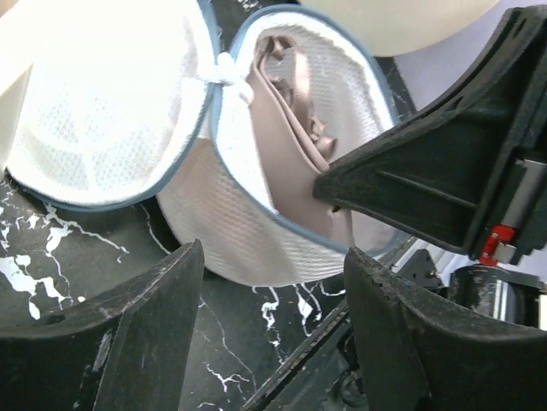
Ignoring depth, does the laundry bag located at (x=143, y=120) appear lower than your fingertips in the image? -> No
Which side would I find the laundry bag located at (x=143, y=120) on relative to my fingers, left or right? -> Left
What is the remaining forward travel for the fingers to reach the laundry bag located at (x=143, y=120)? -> 9.0 centimeters
